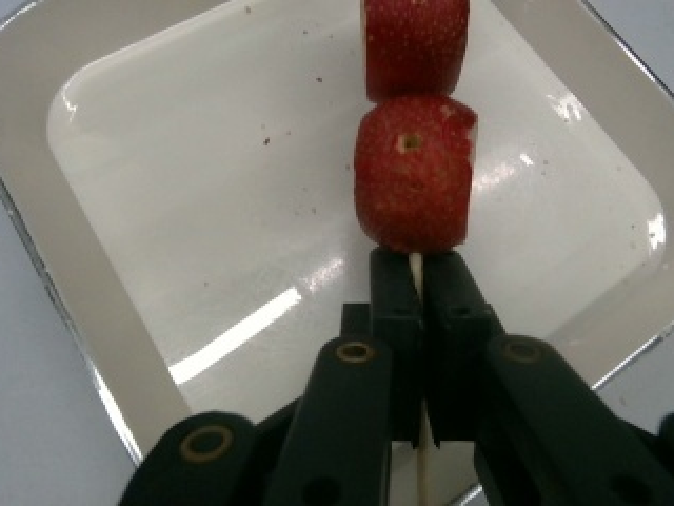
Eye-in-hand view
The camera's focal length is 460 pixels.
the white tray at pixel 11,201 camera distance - 4.0 in.
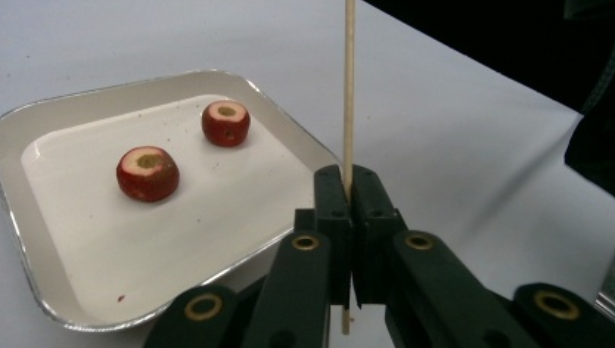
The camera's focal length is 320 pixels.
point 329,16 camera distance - 16.8 in.
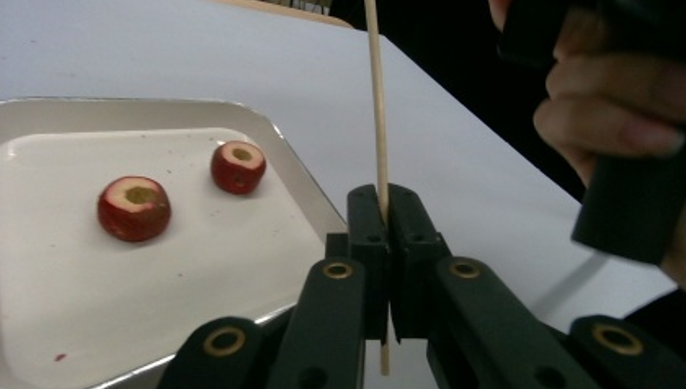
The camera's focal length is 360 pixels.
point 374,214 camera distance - 3.4 in.
